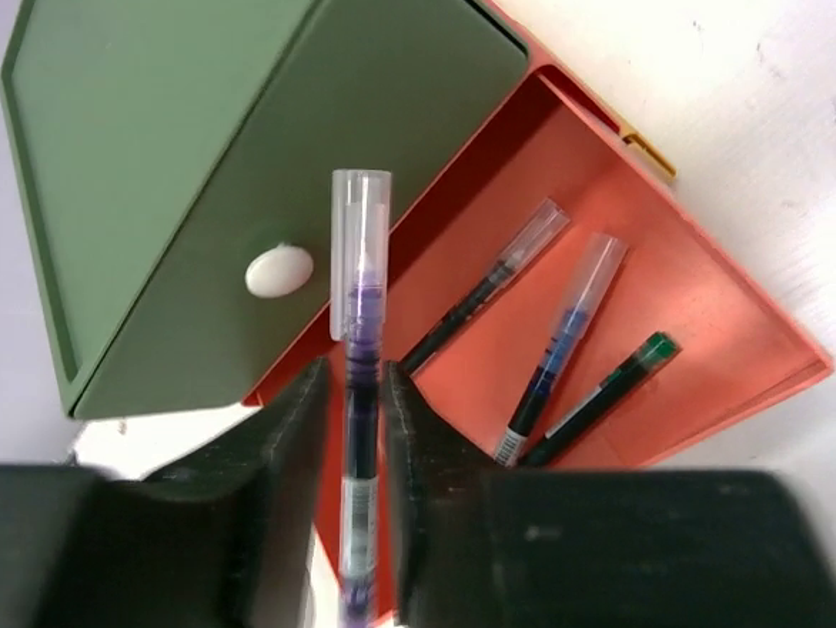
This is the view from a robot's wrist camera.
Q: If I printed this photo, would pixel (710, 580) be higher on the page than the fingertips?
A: No.
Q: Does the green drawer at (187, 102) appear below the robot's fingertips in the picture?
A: No.
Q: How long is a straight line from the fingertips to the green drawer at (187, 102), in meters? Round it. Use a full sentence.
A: From the fingertips, the distance to the green drawer comes to 0.09 meters.
